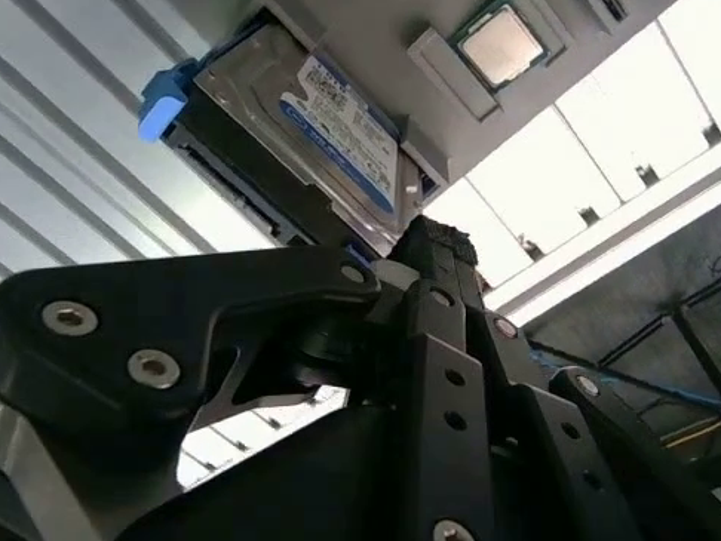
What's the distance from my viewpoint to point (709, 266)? 127.5 cm
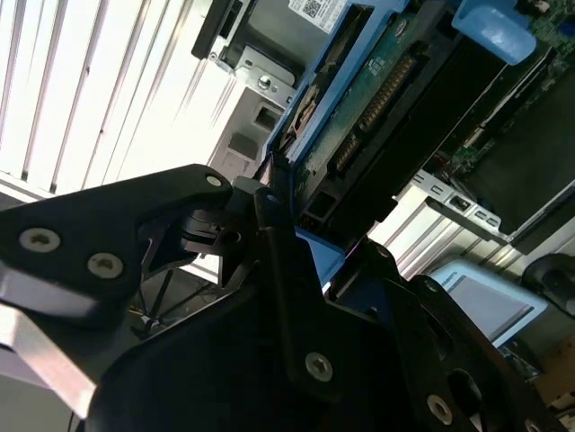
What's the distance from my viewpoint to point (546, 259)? 57.2 cm
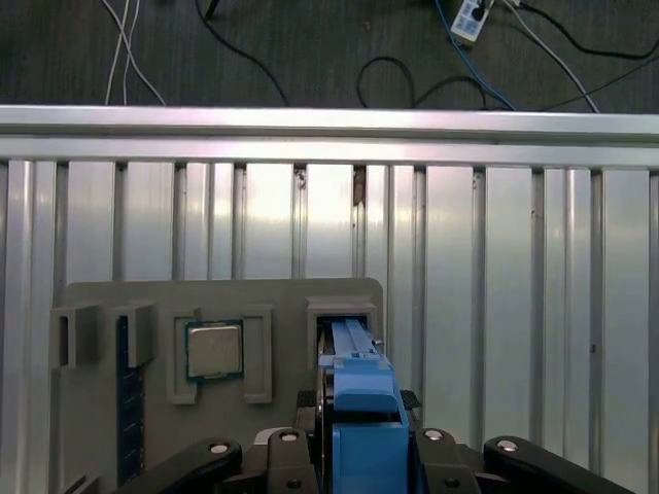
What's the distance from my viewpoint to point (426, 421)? 27.1 cm
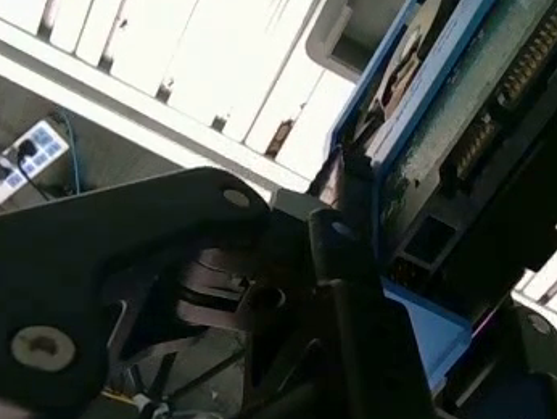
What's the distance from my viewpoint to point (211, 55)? 42.7 cm
